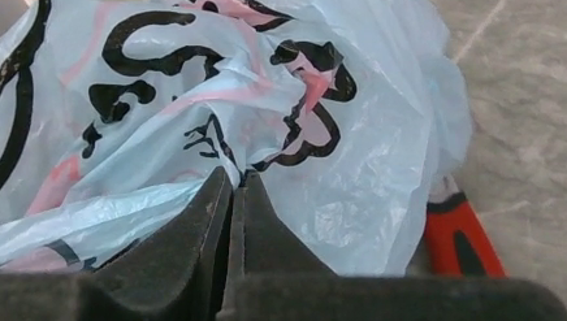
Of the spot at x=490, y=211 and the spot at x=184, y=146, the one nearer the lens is the spot at x=184, y=146.
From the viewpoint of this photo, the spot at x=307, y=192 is 0.15 metres away.
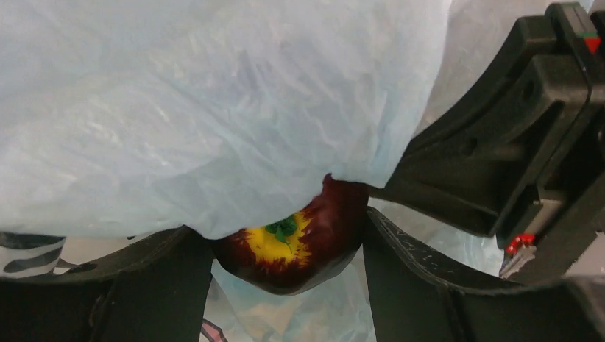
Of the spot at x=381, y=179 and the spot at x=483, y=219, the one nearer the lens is the spot at x=381, y=179.
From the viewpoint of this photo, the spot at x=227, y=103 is 0.11 metres away.
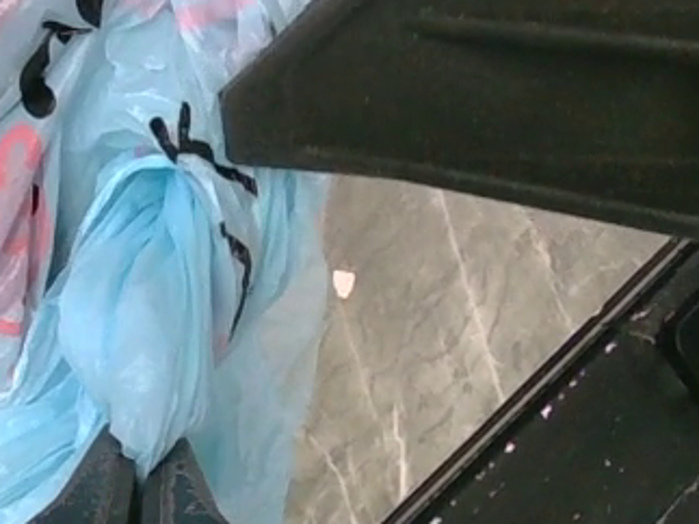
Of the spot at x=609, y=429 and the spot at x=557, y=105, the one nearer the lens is the spot at x=557, y=105.
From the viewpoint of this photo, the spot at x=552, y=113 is 0.13 metres away.
